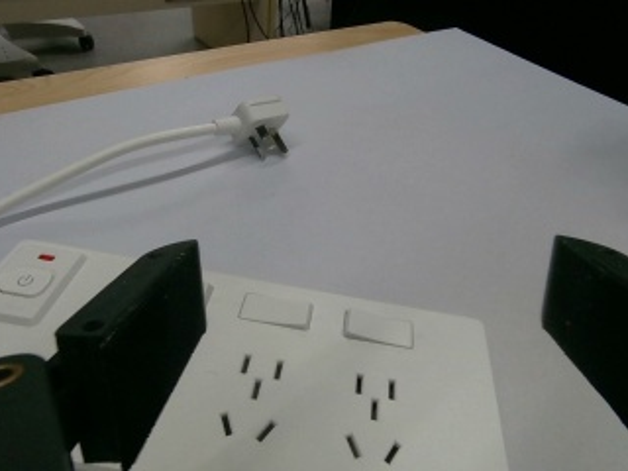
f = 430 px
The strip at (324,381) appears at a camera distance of 16.1 centimetres.
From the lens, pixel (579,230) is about 28.3 centimetres away.
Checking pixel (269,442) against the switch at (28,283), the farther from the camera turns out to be the switch at (28,283).
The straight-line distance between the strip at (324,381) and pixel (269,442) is 3.0 centimetres.
